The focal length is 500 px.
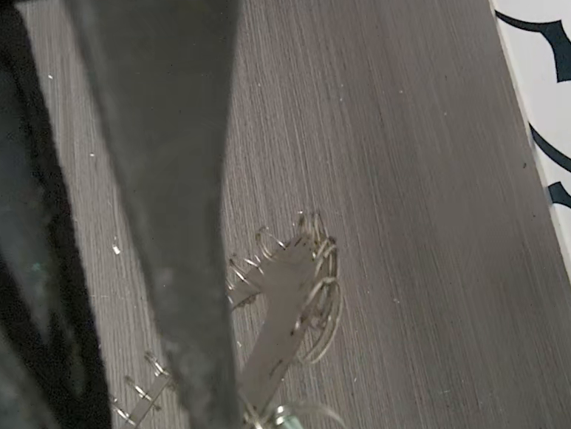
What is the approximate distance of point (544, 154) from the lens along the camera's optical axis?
582 millimetres

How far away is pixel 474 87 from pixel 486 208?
13.6 centimetres

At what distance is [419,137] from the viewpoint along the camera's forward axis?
504 millimetres

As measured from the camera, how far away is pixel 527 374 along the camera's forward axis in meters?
0.467

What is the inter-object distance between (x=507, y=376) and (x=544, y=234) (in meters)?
0.155

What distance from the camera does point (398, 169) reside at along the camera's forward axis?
48.3cm

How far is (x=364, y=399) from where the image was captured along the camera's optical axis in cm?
40.5

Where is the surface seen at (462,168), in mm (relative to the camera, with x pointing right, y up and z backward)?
(183, 45, -512)

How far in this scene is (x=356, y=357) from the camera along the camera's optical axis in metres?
0.413

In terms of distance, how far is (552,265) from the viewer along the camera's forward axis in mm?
517

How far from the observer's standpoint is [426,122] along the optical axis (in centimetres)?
51.3

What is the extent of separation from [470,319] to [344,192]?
0.534 ft

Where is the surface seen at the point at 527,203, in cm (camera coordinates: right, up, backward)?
(25.9, 1.1, -52.9)

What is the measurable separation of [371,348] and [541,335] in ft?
0.626

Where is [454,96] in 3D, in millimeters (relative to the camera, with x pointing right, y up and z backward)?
(185, 121, -538)

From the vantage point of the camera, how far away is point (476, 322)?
0.464 m
